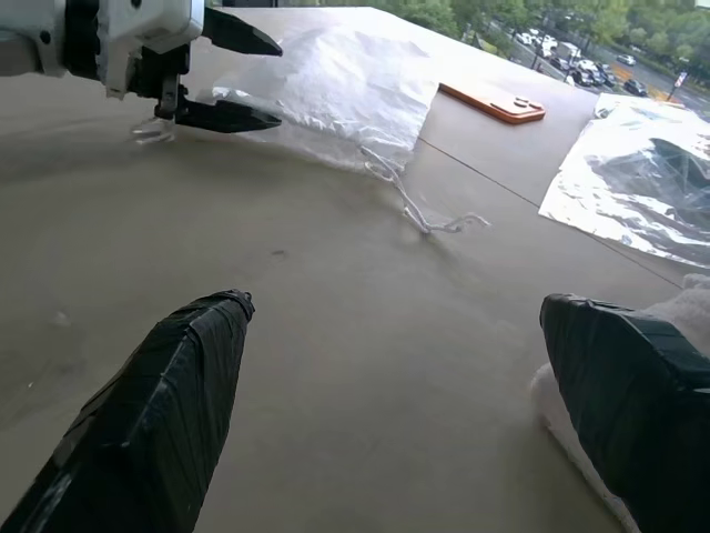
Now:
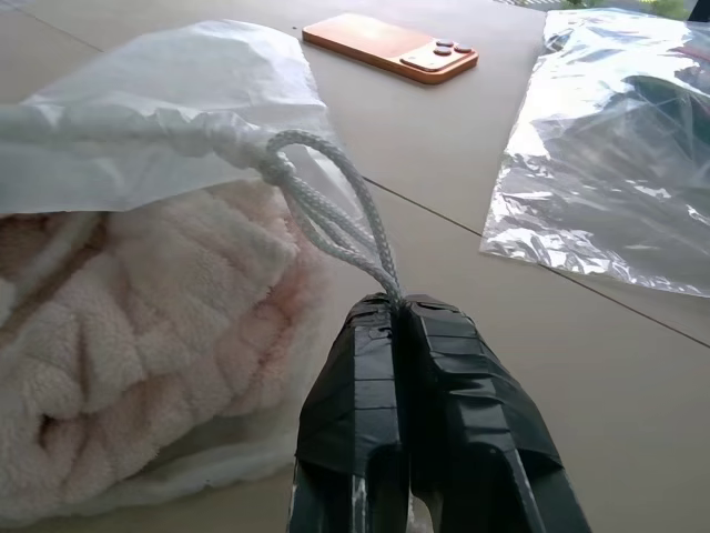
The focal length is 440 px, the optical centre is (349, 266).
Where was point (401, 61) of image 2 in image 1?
[490, 104]
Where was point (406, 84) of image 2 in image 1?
[492, 120]
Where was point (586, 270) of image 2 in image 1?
[604, 236]
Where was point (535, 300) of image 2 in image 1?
[570, 242]
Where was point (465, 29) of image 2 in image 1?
[536, 95]
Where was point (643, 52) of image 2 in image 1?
[663, 126]
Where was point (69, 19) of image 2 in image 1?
hidden
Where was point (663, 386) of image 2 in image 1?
[641, 290]
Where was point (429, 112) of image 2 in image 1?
[508, 139]
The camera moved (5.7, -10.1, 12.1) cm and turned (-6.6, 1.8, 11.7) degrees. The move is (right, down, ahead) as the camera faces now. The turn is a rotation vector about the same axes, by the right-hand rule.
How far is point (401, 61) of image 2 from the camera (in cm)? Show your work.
Match in image 1: (490, 104)
Lens distortion: small
Corrected for the turn = (490, 104) rotated by (6.6, -1.8, -11.7) degrees = (440, 20)
Shift in y = 20 - 61 = -41 px
Pixels from centre = 20 - 266 = -246 px
Depth = (focal length × move down - pixels from centre × move ahead) / shift = (440 × (-10.1) - (-246) × 12.1) / (-41) = (-4444 - (-2976.6)) / (-41) = -1467.4 / (-41) = 35.8 cm
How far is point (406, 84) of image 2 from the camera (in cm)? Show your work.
Match in image 1: (492, 120)
Lens distortion: small
Corrected for the turn = (492, 120) rotated by (6.6, -1.8, -11.7) degrees = (445, 37)
Shift in y = 37 - 84 = -47 px
Pixels from centre = 37 - 266 = -229 px
Depth = (focal length × move down - pixels from centre × move ahead) / shift = (440 × (-10.1) - (-229) × 12.1) / (-47) = (-4444 - (-2770.9)) / (-47) = -1673.1 / (-47) = 35.6 cm
